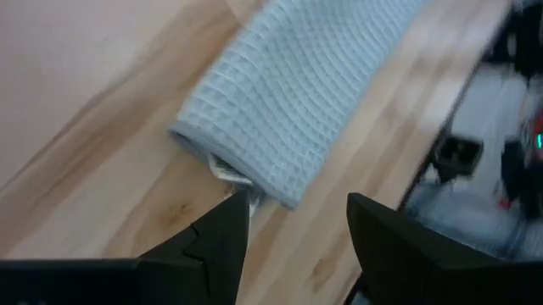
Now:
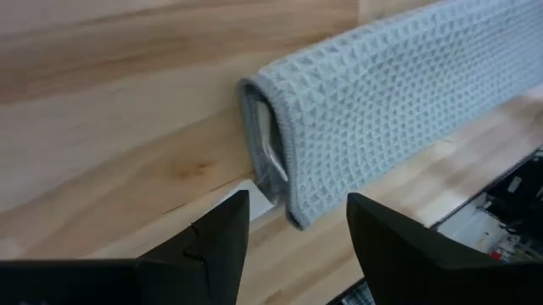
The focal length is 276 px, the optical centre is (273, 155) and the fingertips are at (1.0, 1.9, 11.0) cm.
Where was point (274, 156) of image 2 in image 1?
[228, 173]
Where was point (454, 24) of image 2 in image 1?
out of view
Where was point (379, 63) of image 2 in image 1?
[273, 48]
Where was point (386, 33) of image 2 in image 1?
[263, 23]
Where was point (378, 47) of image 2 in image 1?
[263, 37]
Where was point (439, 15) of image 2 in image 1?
out of view
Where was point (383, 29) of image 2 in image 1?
[259, 21]
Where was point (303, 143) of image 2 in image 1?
[244, 150]
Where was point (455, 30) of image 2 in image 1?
out of view
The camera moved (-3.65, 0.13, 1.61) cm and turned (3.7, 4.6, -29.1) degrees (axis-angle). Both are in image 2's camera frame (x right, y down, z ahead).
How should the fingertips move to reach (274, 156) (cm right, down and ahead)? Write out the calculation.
In image 1: (228, 173)
Lens distortion: small
Corrected for the turn = (228, 173) rotated by (-3.7, -4.6, 29.1) degrees = (198, 160)
Parallax in x = 198 - 274 = -76 px
Pixels from centre = 198 - 273 = -75 px
Depth = (focal length * move right - pixels from centre * move ahead) / parallax = (276 * (-3.65) - (-75) * 1.61) / (-76) = (-1007.4 - (-120.75)) / (-76) = -886.65 / (-76) = 11.7 cm
Right of the camera = (x - centre x) * depth / focal length = (274 - 273) * 11.7 / 276 = 0.0 cm
Down from the camera = (y - centre y) * depth / focal length = (156 - 155) * 11.7 / 276 = 0.0 cm
From the fingertips = (right, down, depth) - fingertips = (0.0, 0.0, 11.7) - (1.0, 1.9, 11.0) = (-1.0, -1.9, 0.7) cm
Would the fingertips close on that exact spot? maybe
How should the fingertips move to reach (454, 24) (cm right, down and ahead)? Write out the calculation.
In image 1: out of view, so can't triangulate
Depth ≈ 14.7 cm
Right of the camera ≈ 9.8 cm
Down from the camera ≈ -7.1 cm
From the fingertips = (right, down, depth) - fingertips = (9.8, -7.1, 14.7) - (1.0, 1.9, 11.0) = (8.8, -9.0, 3.7) cm
Would the fingertips close on that exact spot? no
